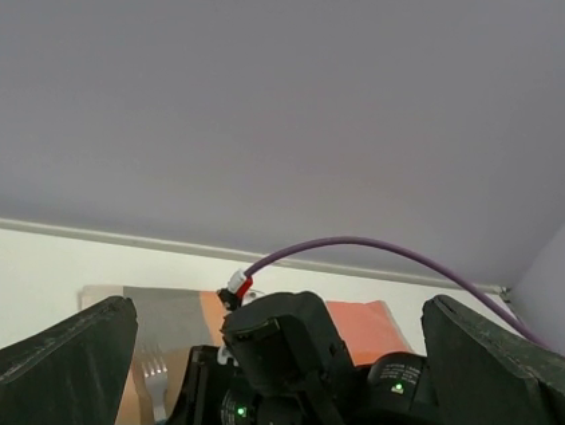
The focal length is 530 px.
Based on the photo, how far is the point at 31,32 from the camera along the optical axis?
0.610 meters

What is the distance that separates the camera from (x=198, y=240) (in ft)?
2.727

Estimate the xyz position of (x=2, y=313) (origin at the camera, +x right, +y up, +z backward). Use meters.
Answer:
(-0.312, -0.112, -0.584)

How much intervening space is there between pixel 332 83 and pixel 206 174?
219mm

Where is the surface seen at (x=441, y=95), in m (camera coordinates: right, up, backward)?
(0.234, 0.171, -0.776)

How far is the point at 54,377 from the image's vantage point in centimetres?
10.1

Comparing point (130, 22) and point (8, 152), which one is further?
point (8, 152)

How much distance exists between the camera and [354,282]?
887mm

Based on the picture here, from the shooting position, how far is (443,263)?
990mm

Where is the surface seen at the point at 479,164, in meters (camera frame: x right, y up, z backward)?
(0.329, 0.080, -0.868)

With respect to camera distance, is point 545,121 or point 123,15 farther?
point 545,121

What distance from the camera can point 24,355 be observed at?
0.098 meters

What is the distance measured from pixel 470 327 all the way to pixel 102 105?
2.117ft

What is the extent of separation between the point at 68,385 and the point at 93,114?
0.626m

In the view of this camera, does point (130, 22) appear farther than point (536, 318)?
No

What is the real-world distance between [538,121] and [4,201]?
813mm

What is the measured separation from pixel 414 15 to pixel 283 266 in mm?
418

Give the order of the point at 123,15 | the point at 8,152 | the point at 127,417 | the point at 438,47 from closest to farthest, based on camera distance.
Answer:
the point at 127,417 < the point at 123,15 < the point at 8,152 < the point at 438,47

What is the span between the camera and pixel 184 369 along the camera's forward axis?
1.970 ft

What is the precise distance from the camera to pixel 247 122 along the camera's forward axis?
2.405ft

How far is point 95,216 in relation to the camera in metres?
0.765

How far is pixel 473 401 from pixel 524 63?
2.567 feet

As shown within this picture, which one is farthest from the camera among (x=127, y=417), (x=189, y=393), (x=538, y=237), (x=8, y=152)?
(x=538, y=237)
